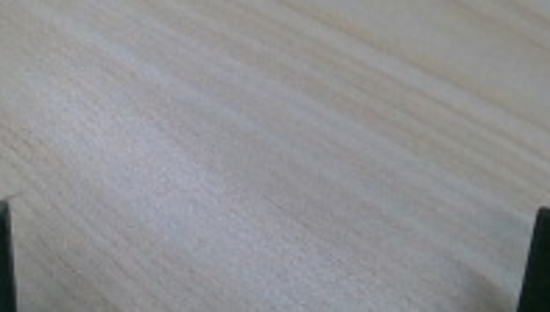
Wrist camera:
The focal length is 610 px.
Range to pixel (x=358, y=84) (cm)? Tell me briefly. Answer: 13.0 centimeters or so.
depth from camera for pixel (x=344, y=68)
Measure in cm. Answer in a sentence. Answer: It's about 13.2 centimeters away.
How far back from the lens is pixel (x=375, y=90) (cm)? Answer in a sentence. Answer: Pixel (x=375, y=90) sits about 13.0 centimeters away.
